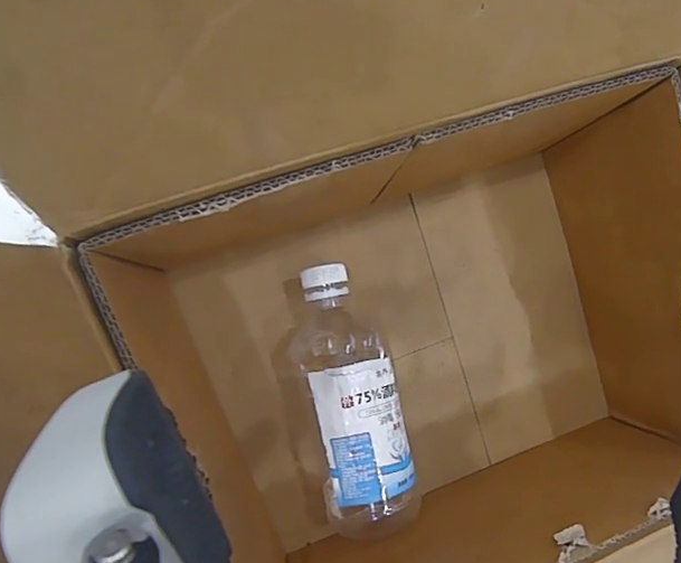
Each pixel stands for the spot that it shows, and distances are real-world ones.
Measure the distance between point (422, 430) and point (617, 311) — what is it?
172mm

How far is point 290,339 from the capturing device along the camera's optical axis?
39.3cm

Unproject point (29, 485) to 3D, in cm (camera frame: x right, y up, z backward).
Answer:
(-5.2, -3.4, -9.2)

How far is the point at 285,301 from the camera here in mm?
395

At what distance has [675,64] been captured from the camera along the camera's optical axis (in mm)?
268

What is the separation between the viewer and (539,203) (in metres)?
0.419

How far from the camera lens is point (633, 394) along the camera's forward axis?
370mm

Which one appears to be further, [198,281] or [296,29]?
[198,281]

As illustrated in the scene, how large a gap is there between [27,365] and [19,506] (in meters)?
0.093

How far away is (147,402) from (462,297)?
1.070ft

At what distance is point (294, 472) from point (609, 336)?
0.261 meters

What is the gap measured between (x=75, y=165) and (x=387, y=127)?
0.393 ft

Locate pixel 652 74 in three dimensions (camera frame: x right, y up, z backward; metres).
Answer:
(0.156, 0.106, -0.267)

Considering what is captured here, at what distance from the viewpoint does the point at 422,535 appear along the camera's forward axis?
0.336 metres

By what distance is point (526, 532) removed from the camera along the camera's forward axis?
0.963ft

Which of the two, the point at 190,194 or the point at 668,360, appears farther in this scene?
the point at 668,360

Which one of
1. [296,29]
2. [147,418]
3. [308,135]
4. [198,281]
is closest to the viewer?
[147,418]

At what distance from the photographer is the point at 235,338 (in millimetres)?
390

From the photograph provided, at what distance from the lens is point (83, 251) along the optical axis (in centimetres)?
23.9

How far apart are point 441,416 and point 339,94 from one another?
10.27 inches

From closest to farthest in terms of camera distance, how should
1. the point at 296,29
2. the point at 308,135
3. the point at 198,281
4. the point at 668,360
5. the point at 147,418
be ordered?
the point at 147,418 < the point at 296,29 < the point at 308,135 < the point at 668,360 < the point at 198,281

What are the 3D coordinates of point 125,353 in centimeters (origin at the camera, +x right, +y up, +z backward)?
(-8.8, -3.0, -23.3)

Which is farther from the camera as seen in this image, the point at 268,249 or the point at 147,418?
the point at 268,249
